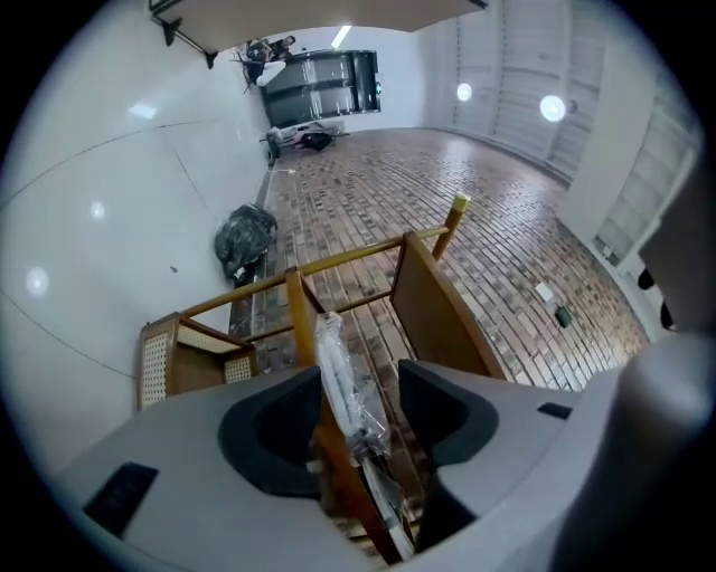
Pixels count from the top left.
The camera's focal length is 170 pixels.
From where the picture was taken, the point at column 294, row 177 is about 164 cm away.
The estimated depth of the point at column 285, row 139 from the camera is 266 cm.
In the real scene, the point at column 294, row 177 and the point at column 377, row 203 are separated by 120 cm, point to point.
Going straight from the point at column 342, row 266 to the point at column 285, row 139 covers 371 cm.
